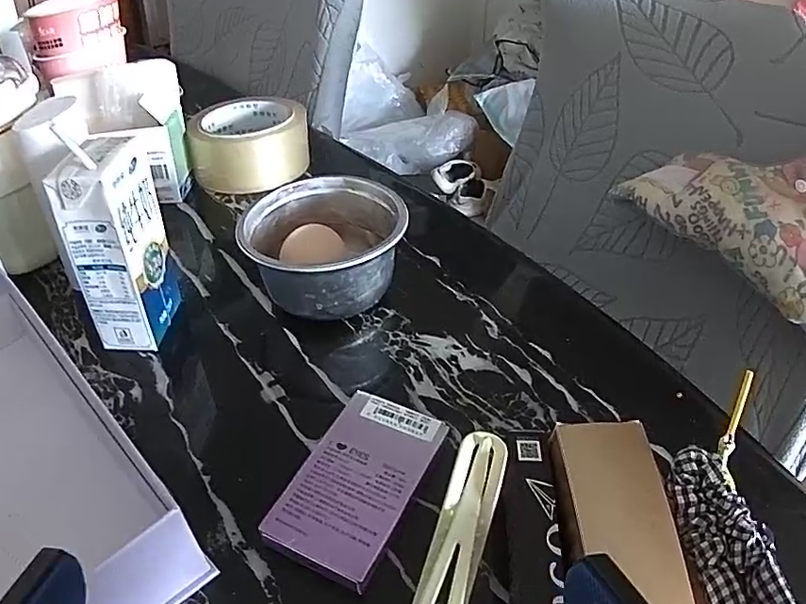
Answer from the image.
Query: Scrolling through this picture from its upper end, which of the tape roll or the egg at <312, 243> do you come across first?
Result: The tape roll.
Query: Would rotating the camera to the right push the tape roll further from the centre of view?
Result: Yes.
